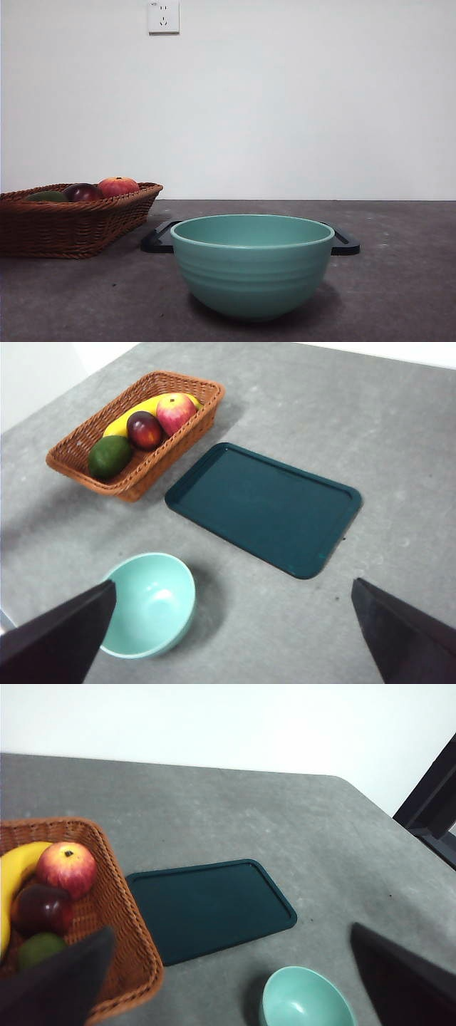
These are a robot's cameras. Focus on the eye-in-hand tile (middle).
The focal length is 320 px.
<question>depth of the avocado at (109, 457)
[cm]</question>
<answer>About 51.6 centimetres</answer>
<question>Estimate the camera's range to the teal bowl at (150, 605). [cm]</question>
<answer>About 40.1 centimetres</answer>
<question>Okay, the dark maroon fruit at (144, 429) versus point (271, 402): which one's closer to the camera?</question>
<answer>The dark maroon fruit at (144, 429)</answer>
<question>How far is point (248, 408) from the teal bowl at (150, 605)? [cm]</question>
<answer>About 41.7 centimetres</answer>
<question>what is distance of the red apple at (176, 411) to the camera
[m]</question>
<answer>About 0.524 metres</answer>
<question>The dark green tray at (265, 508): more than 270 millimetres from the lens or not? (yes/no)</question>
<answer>Yes</answer>
